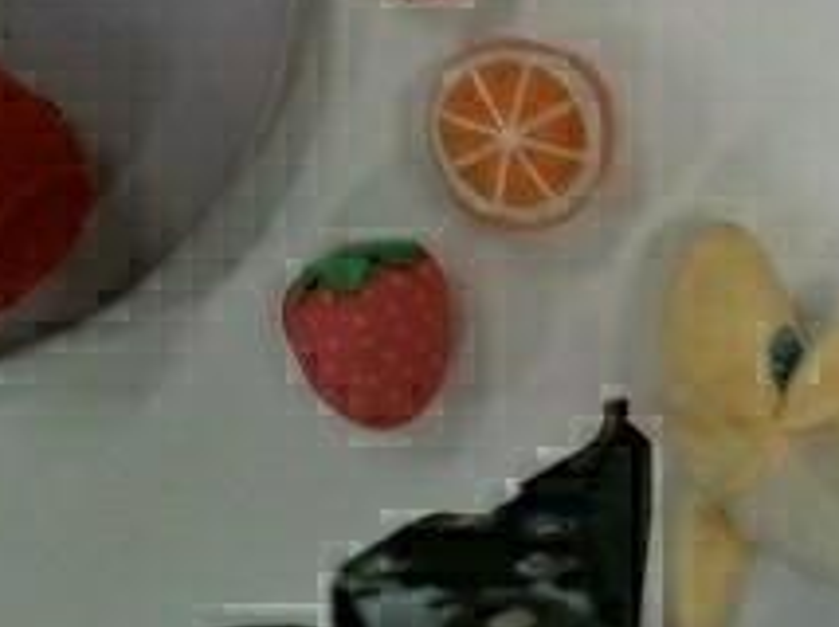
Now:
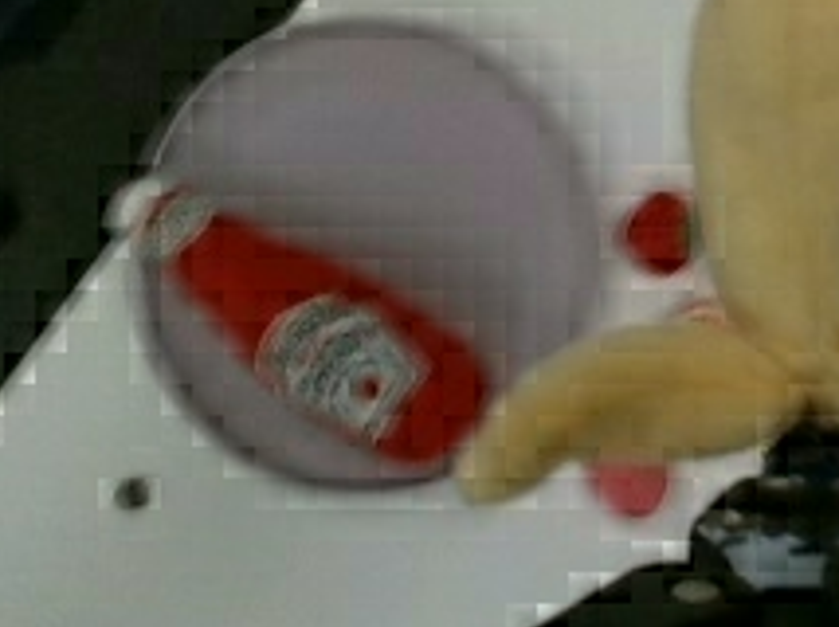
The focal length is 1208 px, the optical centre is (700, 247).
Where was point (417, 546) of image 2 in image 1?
out of view
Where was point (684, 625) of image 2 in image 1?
on the gripper
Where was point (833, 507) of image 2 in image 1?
on the gripper
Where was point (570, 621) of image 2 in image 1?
on the gripper
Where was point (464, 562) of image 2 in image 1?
out of view
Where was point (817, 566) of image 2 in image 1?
on the gripper
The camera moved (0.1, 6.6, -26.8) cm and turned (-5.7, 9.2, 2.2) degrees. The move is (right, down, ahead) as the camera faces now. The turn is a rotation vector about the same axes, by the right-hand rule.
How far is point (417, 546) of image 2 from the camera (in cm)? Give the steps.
Same point in image 1: out of view, so can't triangulate
Depth by eye ~ 61.7 cm
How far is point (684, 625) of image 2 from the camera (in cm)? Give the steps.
Same point in image 1: it moves with the camera, so can't triangulate
Depth by eye ~ 10.4 cm
